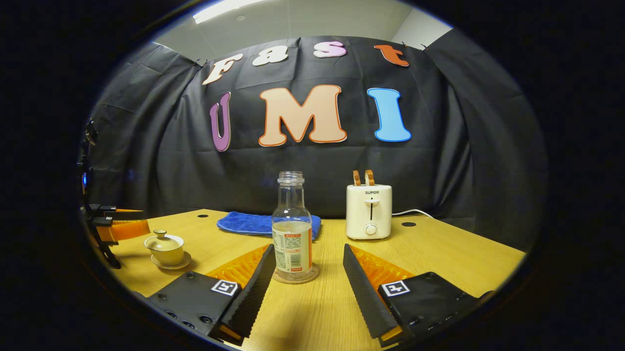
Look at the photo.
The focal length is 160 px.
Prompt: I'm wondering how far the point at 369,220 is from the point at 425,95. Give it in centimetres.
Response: 73.6 cm

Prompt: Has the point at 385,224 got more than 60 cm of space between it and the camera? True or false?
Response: false

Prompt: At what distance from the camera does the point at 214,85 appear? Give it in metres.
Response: 0.763 m

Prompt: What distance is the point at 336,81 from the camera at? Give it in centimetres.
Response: 61.6 cm

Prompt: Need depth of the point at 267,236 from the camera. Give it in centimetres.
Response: 42.6 cm

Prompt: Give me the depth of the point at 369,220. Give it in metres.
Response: 0.373 m

